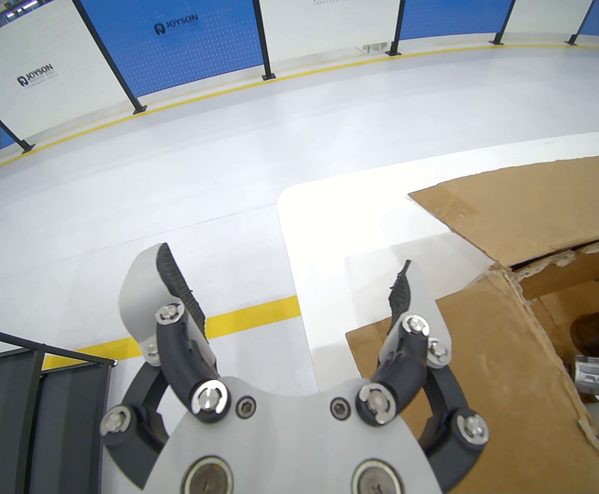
What's farther from the viewpoint: the spot at (410, 351) or the spot at (70, 170)? Return JSON.
=> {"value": "spot at (70, 170)"}
Less than 0.72 m from the camera: is that where the spot at (490, 122) is? Return JSON.
=> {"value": false}
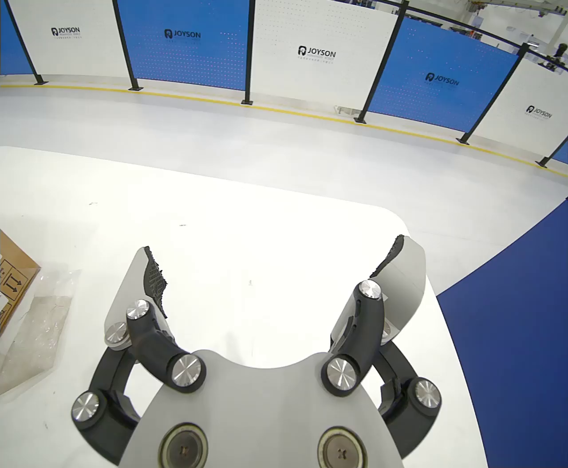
What's farther from the viewpoint: the spot at (288, 61) or the spot at (453, 255)? Return JSON.
=> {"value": "spot at (288, 61)"}
Less than 3 m from the camera: is that where the spot at (338, 181) is? Return JSON.
=> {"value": true}
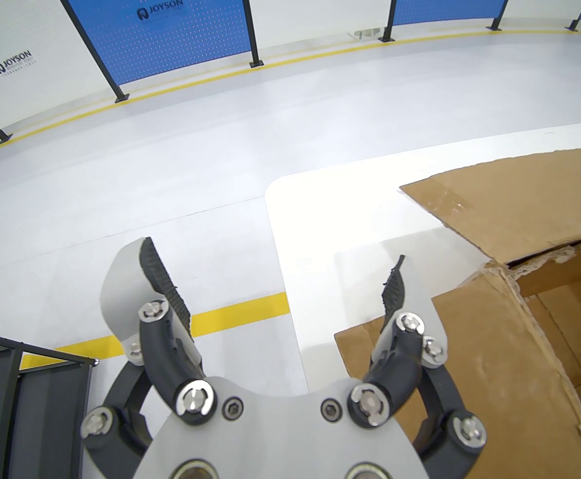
What's farther from the viewpoint: the spot at (83, 255) or the spot at (127, 77)? Return JSON.
=> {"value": "spot at (127, 77)"}
Less than 3 m from the camera: is that where the spot at (105, 185) is? Return JSON.
=> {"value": true}
